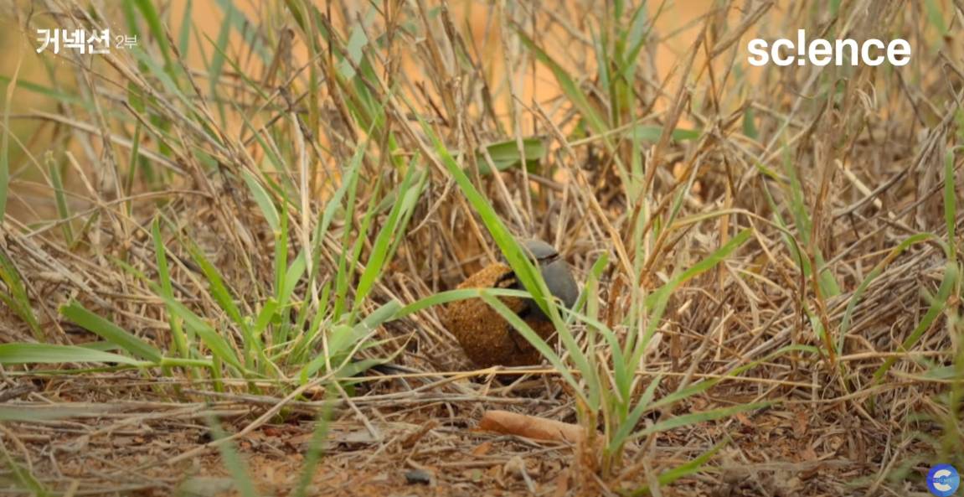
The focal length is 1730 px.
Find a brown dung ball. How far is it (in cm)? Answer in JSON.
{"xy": [492, 325], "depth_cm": 63.5}
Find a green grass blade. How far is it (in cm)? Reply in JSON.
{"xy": [110, 332], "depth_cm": 57.6}
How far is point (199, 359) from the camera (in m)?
0.59
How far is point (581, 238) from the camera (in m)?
0.76
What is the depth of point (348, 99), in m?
0.71
